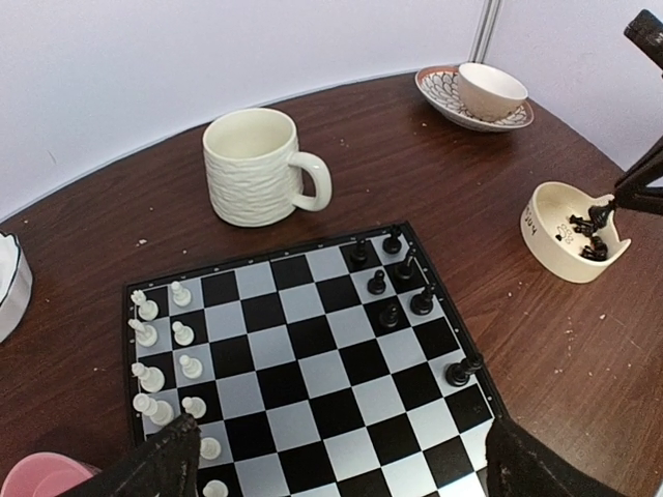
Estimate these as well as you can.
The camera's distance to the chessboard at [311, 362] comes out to 253 millimeters.
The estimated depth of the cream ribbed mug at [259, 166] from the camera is 290 millimeters.
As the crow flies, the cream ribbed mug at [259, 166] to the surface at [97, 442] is 274 millimeters.
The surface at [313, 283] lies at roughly 295 millimeters from the camera.
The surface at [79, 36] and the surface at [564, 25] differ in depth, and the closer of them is the surface at [79, 36].
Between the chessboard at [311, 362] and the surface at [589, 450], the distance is 264 millimeters.
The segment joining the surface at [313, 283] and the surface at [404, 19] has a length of 546 millimeters.
